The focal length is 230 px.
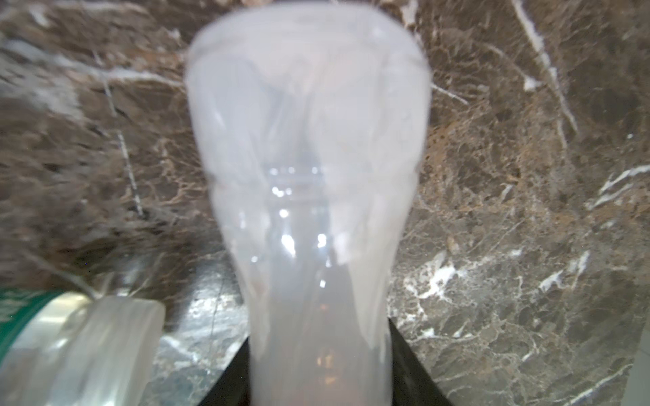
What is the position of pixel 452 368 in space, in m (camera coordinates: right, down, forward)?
(0.085, 0.105, 0.152)

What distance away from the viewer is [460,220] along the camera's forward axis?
0.131 m

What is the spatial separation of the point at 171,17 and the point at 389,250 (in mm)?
134

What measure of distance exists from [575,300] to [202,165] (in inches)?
10.22

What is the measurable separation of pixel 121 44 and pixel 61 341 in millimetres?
94

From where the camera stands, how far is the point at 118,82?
0.085m

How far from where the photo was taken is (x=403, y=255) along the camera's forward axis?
12.7 centimetres

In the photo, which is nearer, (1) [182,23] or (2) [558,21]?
(1) [182,23]

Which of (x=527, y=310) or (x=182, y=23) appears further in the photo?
(x=527, y=310)

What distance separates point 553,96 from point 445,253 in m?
0.103

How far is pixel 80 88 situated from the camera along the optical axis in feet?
0.273

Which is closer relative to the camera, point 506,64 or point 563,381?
point 506,64

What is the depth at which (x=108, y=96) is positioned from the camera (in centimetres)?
8.6

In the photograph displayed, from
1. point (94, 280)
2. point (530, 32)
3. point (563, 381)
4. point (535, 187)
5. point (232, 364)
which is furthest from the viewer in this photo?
point (563, 381)

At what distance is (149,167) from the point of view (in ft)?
0.304

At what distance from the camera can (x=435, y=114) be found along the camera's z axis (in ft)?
0.379

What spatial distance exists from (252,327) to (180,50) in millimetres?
101

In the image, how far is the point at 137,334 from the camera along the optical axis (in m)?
0.077

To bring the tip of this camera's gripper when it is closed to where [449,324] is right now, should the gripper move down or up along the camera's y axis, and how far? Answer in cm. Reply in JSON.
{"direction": "down", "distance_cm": 2.3}

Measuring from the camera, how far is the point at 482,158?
0.126m

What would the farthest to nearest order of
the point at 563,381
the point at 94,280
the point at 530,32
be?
the point at 563,381 → the point at 530,32 → the point at 94,280

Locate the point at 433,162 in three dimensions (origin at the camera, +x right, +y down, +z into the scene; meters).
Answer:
(0.057, -0.019, 0.120)

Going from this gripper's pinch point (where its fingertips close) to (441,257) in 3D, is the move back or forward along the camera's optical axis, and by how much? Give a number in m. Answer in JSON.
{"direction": "forward", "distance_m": 0.038}

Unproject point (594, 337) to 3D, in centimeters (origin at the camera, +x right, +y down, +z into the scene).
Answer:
(21.3, 10.1, 17.9)

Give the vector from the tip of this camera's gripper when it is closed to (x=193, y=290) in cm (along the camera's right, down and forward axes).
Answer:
(-6.0, -1.2, 1.1)

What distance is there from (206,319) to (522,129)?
0.633 feet

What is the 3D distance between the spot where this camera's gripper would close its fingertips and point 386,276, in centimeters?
4.9
